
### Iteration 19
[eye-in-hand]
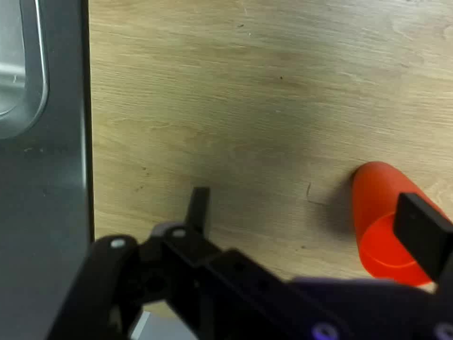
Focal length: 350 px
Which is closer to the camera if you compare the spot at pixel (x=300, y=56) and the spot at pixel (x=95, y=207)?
The spot at pixel (x=300, y=56)
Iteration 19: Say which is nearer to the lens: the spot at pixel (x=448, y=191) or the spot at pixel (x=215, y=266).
The spot at pixel (x=215, y=266)
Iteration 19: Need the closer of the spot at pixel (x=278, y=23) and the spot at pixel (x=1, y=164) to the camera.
The spot at pixel (x=278, y=23)

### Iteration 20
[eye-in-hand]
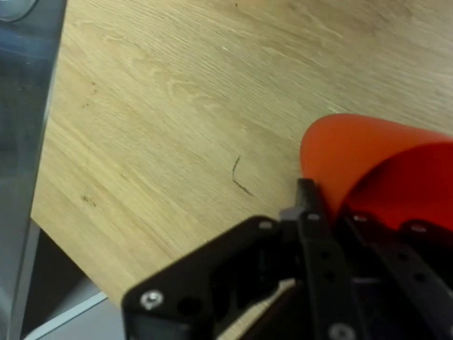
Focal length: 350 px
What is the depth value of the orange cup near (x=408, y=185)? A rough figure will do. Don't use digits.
Nineteen centimetres
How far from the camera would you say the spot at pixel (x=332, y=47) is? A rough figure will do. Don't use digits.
Twenty-six centimetres
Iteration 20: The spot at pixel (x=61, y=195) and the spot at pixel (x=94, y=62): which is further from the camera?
The spot at pixel (x=61, y=195)
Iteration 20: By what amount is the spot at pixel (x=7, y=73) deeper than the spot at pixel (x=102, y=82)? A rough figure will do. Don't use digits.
Twelve centimetres
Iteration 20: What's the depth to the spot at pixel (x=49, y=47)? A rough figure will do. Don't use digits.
Forty-six centimetres
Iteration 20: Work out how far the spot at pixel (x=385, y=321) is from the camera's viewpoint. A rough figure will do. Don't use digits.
Eight centimetres
